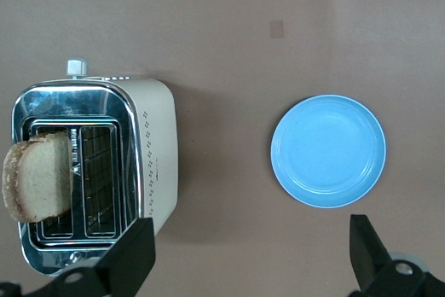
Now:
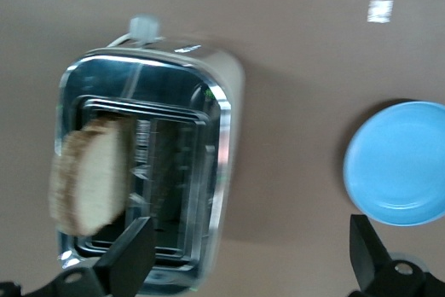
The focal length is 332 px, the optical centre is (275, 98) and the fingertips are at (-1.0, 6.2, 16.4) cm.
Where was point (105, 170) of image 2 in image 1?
[47, 171]
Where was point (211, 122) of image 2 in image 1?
[122, 124]
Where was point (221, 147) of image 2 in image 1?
[131, 141]
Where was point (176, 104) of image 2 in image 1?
[94, 114]
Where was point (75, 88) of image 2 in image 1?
[21, 113]
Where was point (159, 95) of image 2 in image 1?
[82, 108]
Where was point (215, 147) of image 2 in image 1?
[127, 142]
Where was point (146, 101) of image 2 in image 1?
[73, 115]
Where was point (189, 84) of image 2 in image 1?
[102, 97]
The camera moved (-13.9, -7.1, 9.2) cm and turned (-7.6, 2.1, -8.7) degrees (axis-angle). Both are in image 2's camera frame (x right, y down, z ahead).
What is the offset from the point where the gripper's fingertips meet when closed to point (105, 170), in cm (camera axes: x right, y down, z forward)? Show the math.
Same point in image 1: (47, 171)
Lens distortion: small
Corrected for the turn = (47, 171) rotated by (7.6, -2.1, 8.7) degrees = (27, 91)
Disparity in y = 91 - 170 = -79 px
Pixels from centre = 91 - 98 = -7 px
Depth = (focal length × move down - pixels from centre × move ahead) / disparity = (332 × (-7.1) - (-7) × 9.2) / (-79) = (-2357.2 - (-64.4)) / (-79) = -2292.8 / (-79) = 29.0 cm
Right of the camera ≈ -15.0 cm
Down from the camera ≈ 6.4 cm
From the fingertips = (right, down, depth) - fingertips = (-15.0, 6.4, 29.0) - (-1.0, 6.2, 16.4) = (-14.0, 0.2, 12.6) cm
If I closed now, would that point be between the fingertips? no
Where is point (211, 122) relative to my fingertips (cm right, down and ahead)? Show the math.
Same point in image 1: (122, 124)
Lens distortion: small
Corrected for the turn = (122, 124) rotated by (7.6, -2.1, 8.7) degrees = (108, 55)
Disparity in x = 108 - 211 = -103 px
Pixels from centre = 108 - 275 = -167 px
Depth = (focal length × move right - pixels from centre × move ahead) / disparity = (332 × (-13.9) - (-167) × 9.2) / (-103) = (-4614.8 - (-1536.4)) / (-103) = -3078.4 / (-103) = 29.9 cm
Right of the camera = (x - centre x) × depth / focal length = (211 - 275) × 29.9 / 332 = -5.8 cm
Down from the camera = (y - centre y) × depth / focal length = (122 - 98) × 29.9 / 332 = 2.2 cm
From the fingertips = (right, down, depth) - fingertips = (-5.8, 2.2, 29.9) - (-1.0, 6.2, 16.4) = (-4.8, -4.0, 13.5) cm
If I closed now, would that point be between the fingertips? no
